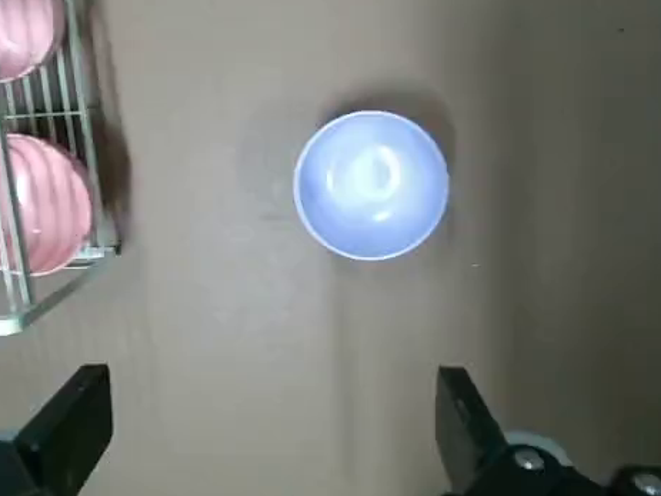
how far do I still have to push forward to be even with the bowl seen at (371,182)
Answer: ~0.383 m
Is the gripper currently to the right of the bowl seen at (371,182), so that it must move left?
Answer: no
